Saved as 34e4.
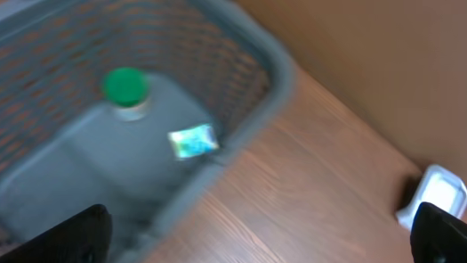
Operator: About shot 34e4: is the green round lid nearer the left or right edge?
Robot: left
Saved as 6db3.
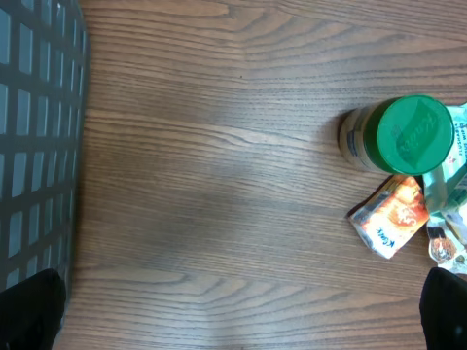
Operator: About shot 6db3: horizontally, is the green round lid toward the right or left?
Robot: right
